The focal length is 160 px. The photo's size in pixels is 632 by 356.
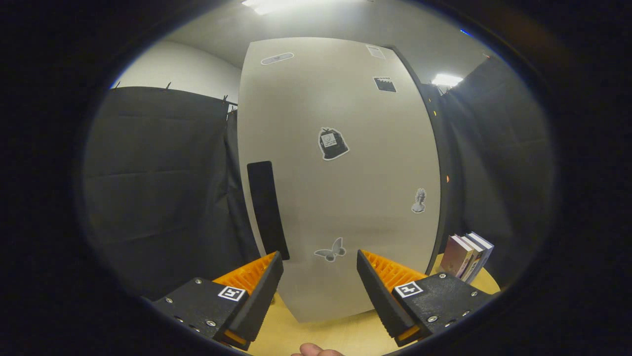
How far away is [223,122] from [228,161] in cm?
39.2

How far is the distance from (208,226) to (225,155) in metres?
0.571

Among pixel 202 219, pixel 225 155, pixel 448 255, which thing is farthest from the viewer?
pixel 225 155

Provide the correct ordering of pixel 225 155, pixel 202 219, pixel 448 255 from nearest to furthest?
pixel 448 255
pixel 202 219
pixel 225 155

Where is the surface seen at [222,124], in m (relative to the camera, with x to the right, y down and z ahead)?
(-0.756, -0.531, 1.003)

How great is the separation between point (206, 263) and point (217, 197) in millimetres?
494

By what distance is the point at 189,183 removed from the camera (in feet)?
2.392

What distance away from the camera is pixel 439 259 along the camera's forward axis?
50.7cm

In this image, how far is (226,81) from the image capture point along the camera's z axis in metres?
1.195

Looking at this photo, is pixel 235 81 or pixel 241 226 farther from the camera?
pixel 235 81

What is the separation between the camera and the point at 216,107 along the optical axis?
94.9 centimetres

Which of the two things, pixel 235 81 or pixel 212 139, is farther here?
pixel 235 81

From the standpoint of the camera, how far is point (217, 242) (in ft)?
2.560

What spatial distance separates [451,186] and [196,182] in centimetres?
155.2

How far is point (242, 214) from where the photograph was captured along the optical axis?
891 millimetres

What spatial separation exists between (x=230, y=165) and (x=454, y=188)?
4.777 feet

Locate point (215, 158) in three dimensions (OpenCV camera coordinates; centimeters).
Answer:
(-71.3, -20.2, 92.3)

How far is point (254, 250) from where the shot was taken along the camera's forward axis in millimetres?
860

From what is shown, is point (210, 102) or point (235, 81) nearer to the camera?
point (210, 102)

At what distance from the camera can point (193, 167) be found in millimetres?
767

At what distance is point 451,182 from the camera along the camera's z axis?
761mm

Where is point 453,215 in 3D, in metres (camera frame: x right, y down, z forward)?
(0.825, 0.220, 0.741)

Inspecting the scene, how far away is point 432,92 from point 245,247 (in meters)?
1.859
